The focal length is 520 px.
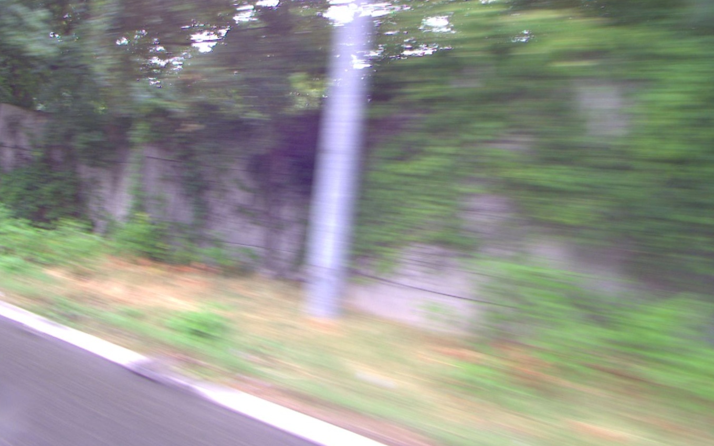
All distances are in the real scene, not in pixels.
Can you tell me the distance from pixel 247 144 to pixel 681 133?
24.3ft

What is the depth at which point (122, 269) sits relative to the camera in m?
8.31

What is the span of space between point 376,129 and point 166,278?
405 cm

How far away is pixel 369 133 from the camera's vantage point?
26.7 ft

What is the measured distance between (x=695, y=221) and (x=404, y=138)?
3.36 metres

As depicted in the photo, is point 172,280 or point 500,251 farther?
point 172,280

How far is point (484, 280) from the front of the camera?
5681mm

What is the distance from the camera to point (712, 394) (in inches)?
200

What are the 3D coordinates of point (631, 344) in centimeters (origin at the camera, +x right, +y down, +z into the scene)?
(305, 131, 610)

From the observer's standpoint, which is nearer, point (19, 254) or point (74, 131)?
point (19, 254)

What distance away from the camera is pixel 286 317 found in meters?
6.14

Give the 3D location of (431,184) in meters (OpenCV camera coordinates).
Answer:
(0.92, -0.46, 6.69)

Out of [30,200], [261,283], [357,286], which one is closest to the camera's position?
[357,286]

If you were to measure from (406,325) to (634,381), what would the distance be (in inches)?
98.0

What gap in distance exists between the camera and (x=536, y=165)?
6204mm

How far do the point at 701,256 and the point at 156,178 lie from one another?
899 cm

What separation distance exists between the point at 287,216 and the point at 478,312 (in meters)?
5.16

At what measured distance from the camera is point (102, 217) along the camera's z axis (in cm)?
1242

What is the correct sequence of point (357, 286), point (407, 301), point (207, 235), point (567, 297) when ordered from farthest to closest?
point (207, 235)
point (357, 286)
point (407, 301)
point (567, 297)

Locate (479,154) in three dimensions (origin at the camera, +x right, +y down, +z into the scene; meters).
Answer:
(1.45, -0.79, 6.40)

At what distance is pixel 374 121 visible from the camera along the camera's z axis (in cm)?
745

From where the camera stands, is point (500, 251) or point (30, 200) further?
point (30, 200)

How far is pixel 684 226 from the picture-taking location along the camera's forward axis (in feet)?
19.9
